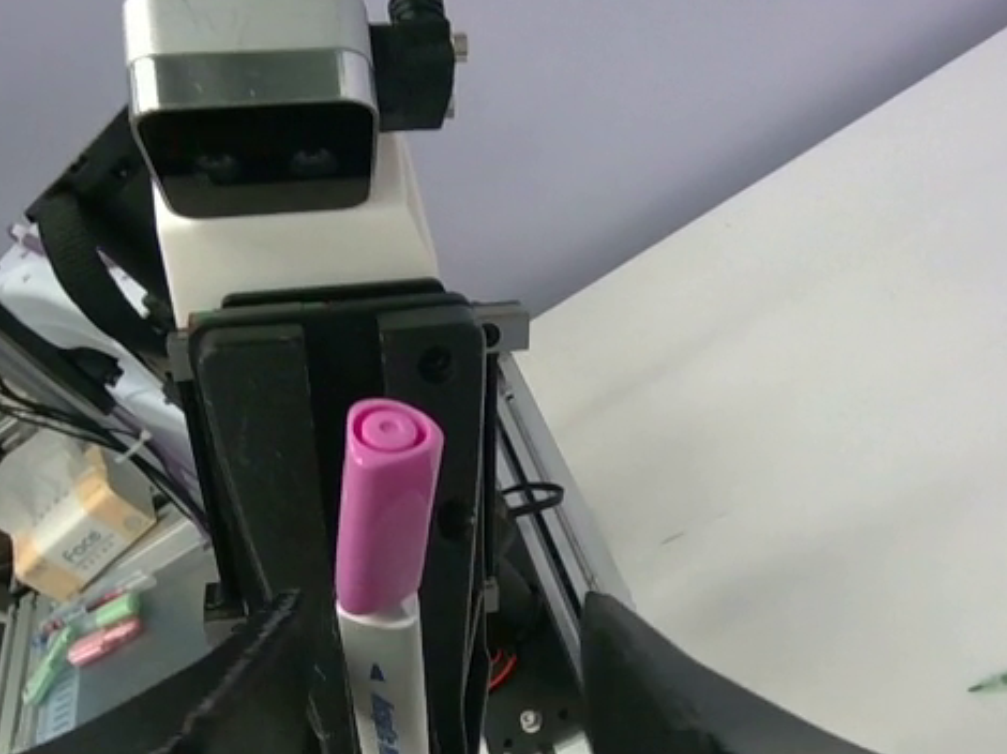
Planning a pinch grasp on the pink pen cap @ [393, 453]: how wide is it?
0.012 metres.
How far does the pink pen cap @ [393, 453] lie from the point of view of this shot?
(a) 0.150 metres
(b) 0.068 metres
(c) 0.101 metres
(c)
